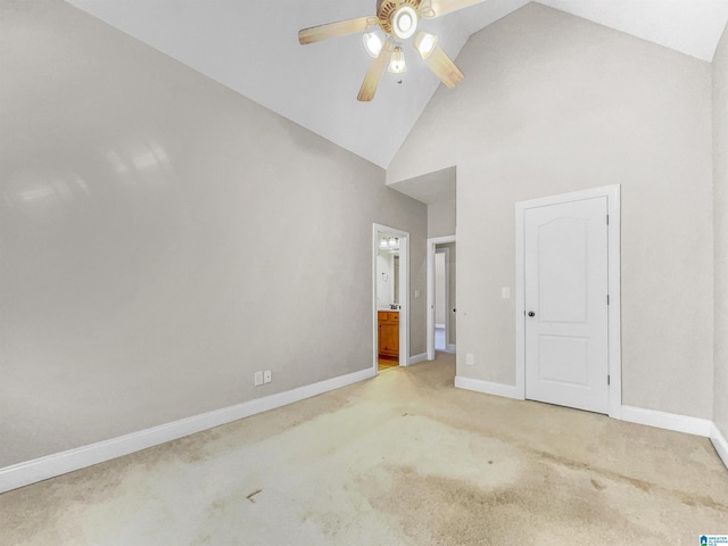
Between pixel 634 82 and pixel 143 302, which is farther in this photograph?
pixel 634 82

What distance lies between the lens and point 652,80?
2932 mm

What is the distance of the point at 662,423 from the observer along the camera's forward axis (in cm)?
282

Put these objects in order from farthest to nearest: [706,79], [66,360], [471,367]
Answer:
[471,367] → [706,79] → [66,360]

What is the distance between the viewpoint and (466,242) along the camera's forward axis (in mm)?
4020

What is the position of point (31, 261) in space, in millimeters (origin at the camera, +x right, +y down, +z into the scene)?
(-2065, -74, 2070)

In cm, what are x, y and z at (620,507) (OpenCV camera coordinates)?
(138, 126, 179)

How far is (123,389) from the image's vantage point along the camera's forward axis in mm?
2402

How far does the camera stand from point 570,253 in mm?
3348

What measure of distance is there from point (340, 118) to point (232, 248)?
1.96 metres

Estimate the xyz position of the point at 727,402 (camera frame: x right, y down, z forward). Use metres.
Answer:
(2.49, 0.89, 2.29)

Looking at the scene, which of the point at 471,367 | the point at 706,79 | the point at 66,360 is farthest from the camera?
the point at 471,367

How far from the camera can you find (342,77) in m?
3.47

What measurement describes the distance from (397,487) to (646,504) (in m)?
1.35

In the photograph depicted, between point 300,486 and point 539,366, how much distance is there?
2707 millimetres

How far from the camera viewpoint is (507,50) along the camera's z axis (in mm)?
3742

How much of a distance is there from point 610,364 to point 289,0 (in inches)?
165

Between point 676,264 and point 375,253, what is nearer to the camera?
point 676,264

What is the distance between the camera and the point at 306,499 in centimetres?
187

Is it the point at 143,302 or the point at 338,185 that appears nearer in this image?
the point at 143,302

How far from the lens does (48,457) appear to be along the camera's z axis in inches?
82.7

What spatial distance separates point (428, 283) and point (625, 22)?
12.4 feet

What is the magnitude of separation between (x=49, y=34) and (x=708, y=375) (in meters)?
5.36
